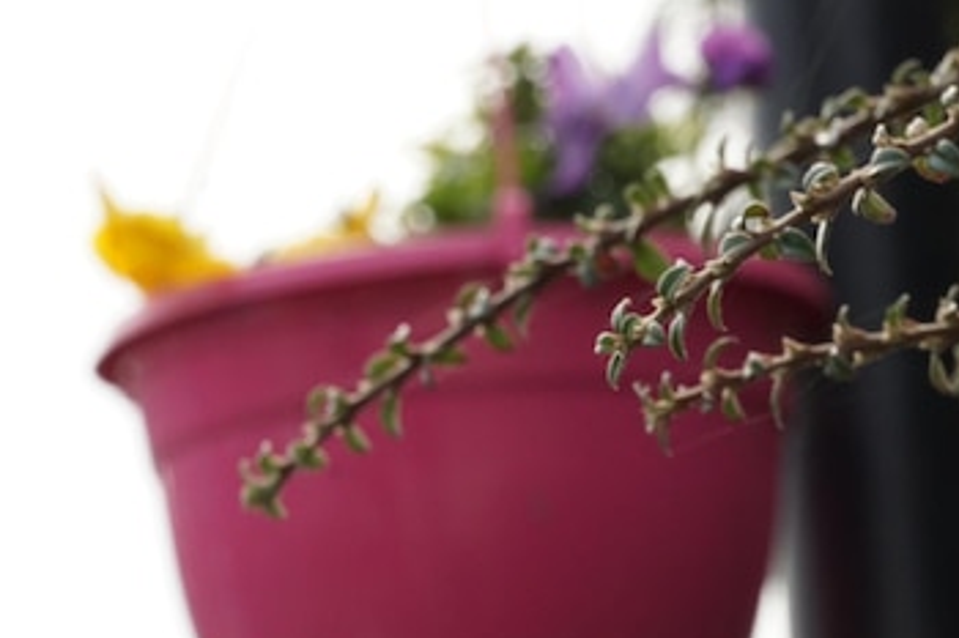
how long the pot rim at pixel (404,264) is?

roughly 1 foot

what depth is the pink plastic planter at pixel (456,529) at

roughly 7 feet

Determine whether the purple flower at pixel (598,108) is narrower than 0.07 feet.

no

